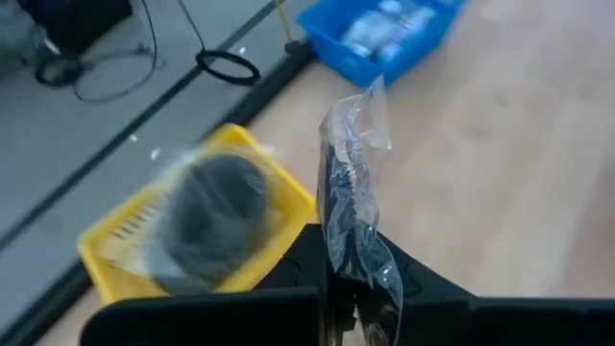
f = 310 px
The range from the camera to point [199, 15] is 1617 mm.
Going straight from point [199, 15] to point [110, 74] covers 537 mm.
From where the picture was taken, point [19, 145] is about 1290 mm away.
From where the picture was taken, point [110, 74] is about 1463 mm away.
The z-distance from the camera to point [590, 159] is 267 mm.
Point [548, 100] has a depth from the camera of 301 mm.
